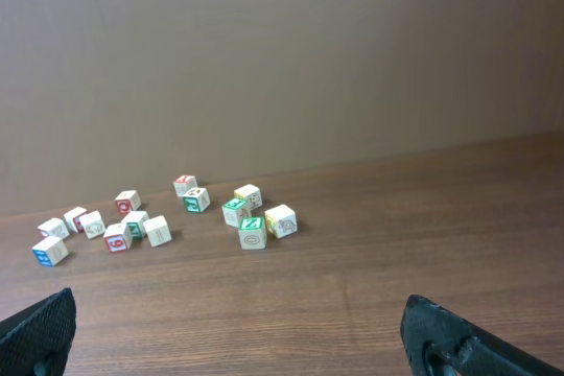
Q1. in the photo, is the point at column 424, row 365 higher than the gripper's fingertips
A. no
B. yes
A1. A.

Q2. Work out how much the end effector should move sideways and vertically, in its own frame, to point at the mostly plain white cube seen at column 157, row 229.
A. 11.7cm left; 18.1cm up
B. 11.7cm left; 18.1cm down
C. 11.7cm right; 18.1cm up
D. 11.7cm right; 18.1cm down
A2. B.

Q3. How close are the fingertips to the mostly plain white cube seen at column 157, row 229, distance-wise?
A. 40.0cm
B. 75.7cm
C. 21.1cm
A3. A.

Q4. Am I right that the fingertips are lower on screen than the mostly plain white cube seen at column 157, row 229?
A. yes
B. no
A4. A.

